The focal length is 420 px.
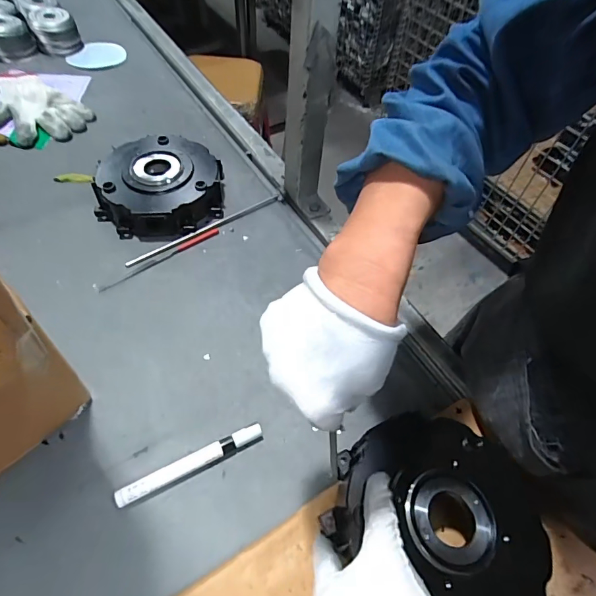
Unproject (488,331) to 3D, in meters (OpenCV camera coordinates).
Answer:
(0.205, 0.035, 0.450)

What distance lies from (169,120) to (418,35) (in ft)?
4.034

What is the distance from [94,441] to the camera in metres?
0.429

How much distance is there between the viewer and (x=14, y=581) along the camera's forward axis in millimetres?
370

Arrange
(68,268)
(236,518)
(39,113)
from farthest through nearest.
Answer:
(39,113) → (68,268) → (236,518)

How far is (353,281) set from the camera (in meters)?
0.241

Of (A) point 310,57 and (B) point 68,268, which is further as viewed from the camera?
(B) point 68,268

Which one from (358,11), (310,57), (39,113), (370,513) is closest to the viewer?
(370,513)

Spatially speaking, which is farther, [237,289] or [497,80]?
[237,289]

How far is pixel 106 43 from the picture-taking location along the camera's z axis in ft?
2.778

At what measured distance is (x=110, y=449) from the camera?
1.397ft

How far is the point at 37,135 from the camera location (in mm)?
673

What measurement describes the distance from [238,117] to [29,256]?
41.9cm

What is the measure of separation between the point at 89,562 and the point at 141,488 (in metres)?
0.066

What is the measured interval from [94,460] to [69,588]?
99mm

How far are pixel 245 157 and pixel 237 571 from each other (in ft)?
1.891

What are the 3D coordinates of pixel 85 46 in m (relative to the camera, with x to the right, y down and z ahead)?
(-0.440, -0.523, 0.847)

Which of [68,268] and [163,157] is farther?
[163,157]

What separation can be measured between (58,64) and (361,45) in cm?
163.2

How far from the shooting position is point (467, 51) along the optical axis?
0.262 metres

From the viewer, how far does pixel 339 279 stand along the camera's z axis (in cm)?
24.5

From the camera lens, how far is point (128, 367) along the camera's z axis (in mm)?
484

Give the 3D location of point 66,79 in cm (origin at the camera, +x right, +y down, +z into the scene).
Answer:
(-43.6, -41.4, 77.6)
